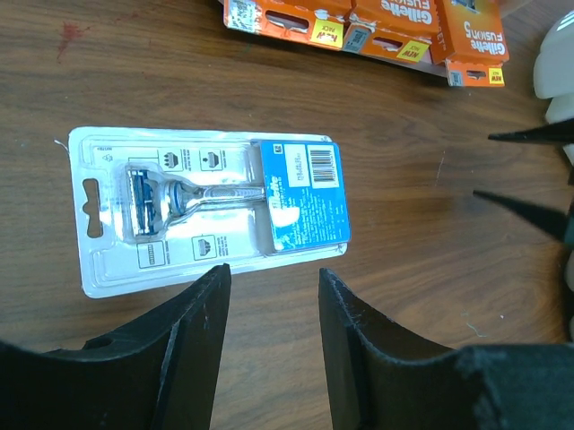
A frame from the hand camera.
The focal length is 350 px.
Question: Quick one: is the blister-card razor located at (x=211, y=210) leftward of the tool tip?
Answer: Yep

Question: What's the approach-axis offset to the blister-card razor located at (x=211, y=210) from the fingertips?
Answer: Looks like 0.087 metres.

